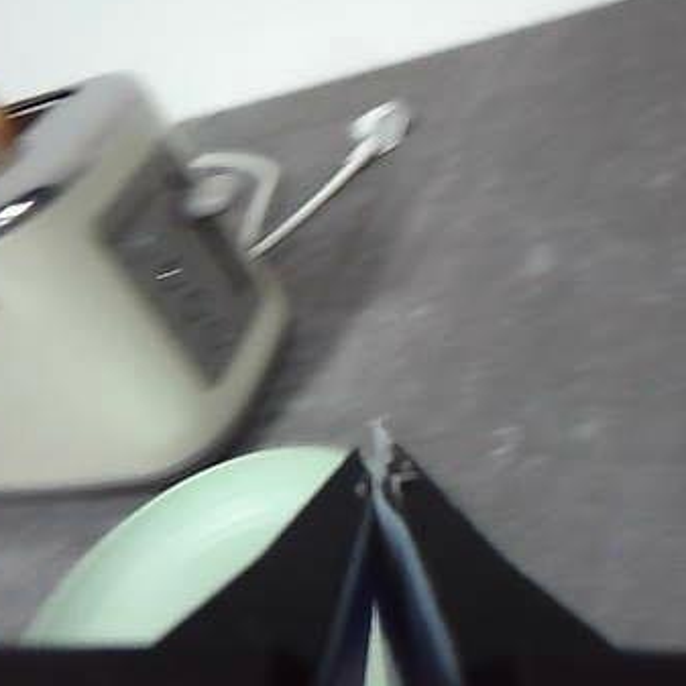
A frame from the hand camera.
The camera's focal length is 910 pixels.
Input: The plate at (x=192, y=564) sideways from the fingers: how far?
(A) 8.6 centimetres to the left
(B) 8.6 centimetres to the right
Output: (A) 8.6 centimetres to the left
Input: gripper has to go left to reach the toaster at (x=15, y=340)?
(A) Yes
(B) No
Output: (A) Yes
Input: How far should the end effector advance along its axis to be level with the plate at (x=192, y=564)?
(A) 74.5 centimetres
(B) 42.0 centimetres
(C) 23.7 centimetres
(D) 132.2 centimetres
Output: (C) 23.7 centimetres
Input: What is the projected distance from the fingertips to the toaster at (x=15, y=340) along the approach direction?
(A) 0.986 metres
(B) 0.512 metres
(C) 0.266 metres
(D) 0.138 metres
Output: (C) 0.266 metres
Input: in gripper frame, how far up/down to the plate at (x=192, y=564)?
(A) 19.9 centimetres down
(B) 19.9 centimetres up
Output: (A) 19.9 centimetres down
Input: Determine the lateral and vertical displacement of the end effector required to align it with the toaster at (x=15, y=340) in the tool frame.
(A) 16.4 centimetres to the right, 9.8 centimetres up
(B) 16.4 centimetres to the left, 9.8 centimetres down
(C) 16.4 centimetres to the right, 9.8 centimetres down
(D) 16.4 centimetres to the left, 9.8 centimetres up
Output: (B) 16.4 centimetres to the left, 9.8 centimetres down
